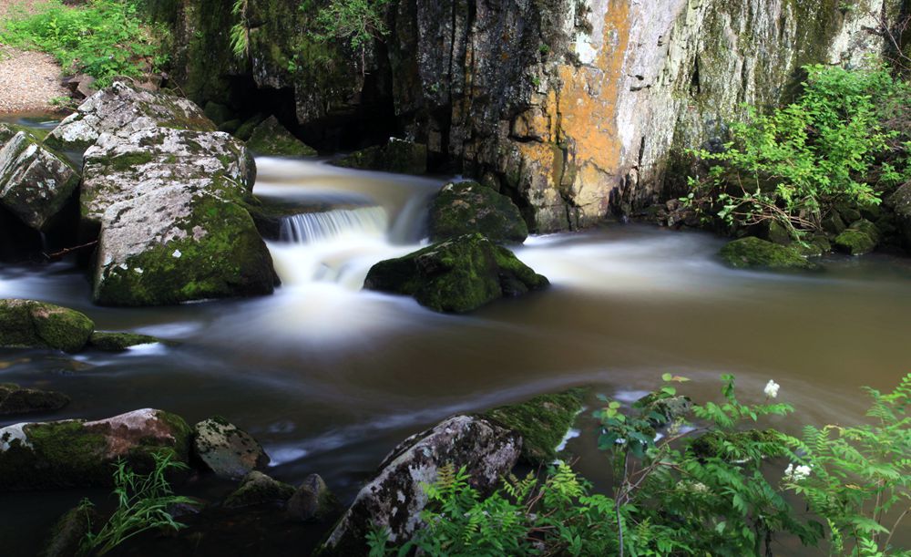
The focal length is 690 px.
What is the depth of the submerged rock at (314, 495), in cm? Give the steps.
Edge pixels: (286, 504), (337, 504)
Real size ≈ 26.3 cm
Size in pixels = 337 − 286 = 51 px
Depth = focal length × real size ÷ size in pixels = 690 × 26.3 ÷ 51 = 355.8 cm
